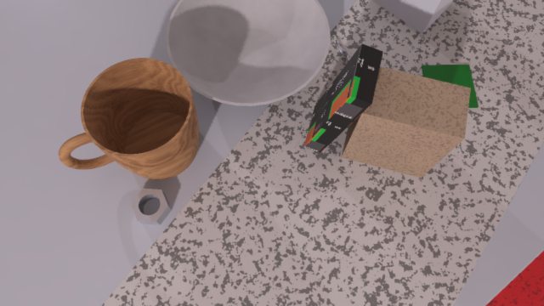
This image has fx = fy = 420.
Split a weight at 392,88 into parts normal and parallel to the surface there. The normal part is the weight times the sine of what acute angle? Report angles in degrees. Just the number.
90
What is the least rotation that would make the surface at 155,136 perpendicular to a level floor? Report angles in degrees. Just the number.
90
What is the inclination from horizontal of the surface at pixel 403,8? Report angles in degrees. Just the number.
90
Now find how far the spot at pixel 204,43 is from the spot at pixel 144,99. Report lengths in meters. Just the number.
0.101
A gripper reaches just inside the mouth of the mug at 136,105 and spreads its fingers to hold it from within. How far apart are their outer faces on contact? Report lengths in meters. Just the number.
0.092
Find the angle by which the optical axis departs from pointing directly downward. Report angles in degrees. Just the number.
21
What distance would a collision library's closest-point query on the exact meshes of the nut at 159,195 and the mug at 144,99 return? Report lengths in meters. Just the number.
0.011
